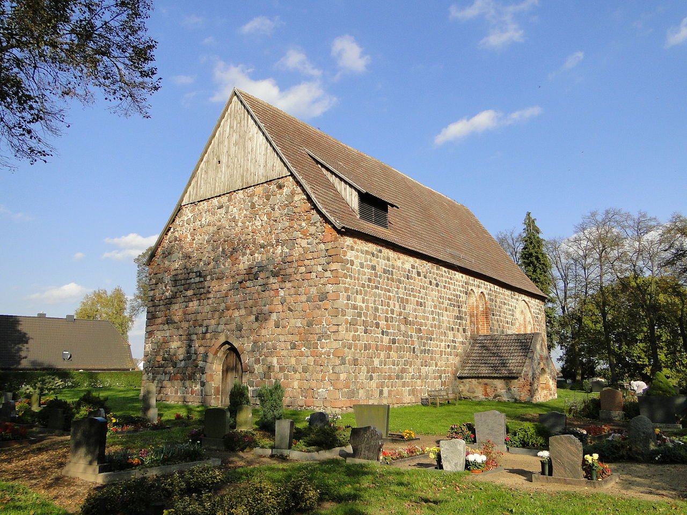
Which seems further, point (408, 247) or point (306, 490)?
point (408, 247)

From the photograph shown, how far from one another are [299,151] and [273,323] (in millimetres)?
6579

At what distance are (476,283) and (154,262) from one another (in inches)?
565

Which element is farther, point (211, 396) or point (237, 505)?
point (211, 396)

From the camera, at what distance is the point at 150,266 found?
73.3 ft

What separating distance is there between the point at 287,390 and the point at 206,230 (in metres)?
7.37

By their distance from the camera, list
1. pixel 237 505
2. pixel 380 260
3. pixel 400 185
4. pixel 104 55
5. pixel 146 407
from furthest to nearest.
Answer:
1. pixel 400 185
2. pixel 380 260
3. pixel 146 407
4. pixel 104 55
5. pixel 237 505

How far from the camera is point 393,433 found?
13.5 meters

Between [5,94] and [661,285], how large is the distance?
35961 millimetres

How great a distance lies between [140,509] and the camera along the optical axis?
6.80 meters

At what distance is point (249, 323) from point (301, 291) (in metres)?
2.51

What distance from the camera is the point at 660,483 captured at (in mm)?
8914

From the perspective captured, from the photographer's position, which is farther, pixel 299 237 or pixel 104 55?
pixel 299 237

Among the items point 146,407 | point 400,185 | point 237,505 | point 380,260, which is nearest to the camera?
point 237,505

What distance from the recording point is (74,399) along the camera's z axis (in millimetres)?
21672

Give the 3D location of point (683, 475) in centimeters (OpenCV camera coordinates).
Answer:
(619, 397, 953)

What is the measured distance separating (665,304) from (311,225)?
27.7 meters

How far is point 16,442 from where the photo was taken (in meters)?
11.7

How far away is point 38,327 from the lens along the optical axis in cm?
4497

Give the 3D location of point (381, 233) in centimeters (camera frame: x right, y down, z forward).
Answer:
(133, -83, 1819)

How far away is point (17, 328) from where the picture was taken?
42.8 metres

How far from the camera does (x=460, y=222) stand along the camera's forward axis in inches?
1166

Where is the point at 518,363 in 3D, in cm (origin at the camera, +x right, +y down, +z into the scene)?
(695, 423, 2077)
